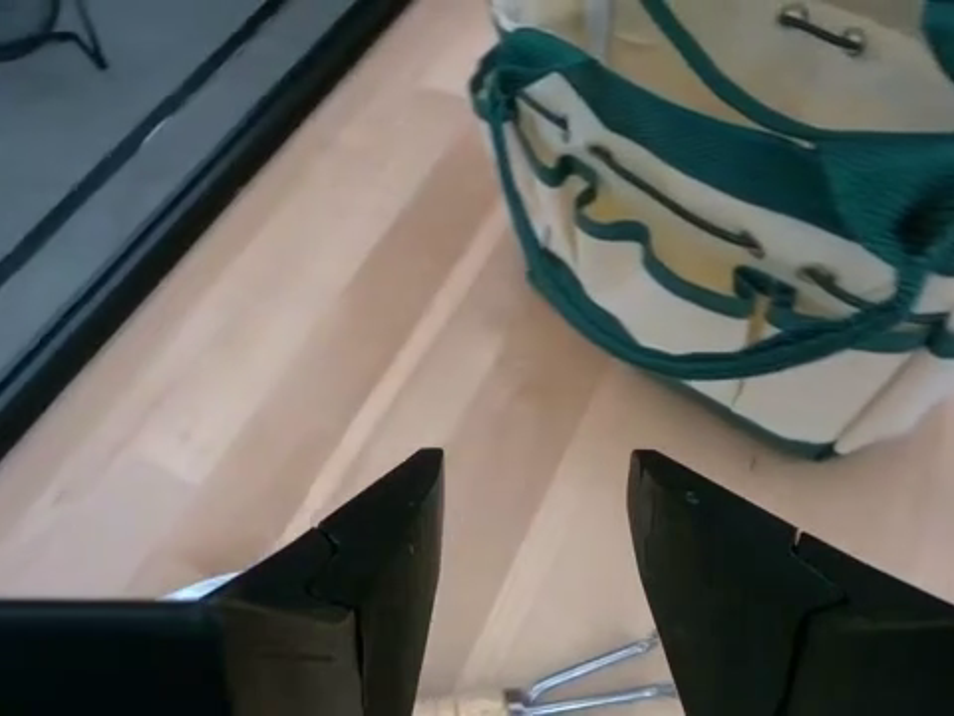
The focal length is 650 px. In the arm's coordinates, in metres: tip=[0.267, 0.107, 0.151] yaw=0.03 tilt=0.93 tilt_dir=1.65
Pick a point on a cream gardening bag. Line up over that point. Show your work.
Cream gardening bag: at (801, 185)
Going straight down, the gripper lands at: (532, 648)
Error right in the image: about 0.070 m
Error up in the image: about 0.079 m
Image right, in the arm's axes = (cos(yaw), sin(yaw)) = (cos(0.03), sin(0.03)) = (1.000, 0.030)
Image up, in the arm's axes = (-sin(yaw), cos(yaw)) = (-0.030, 1.000)
Move = error right * image right + error up * image up = 0.070 * (1.000, 0.030) + 0.079 * (-0.030, 1.000) = (0.068, 0.081) m
New position = tip + move = (0.267, 0.107) + (0.068, 0.081) = (0.335, 0.188) m
Distance to move = sqrt(0.068^2 + 0.081^2) = 0.106 m
Lined up already (within 0.02 m)? 0.106 >= 0.02, so no
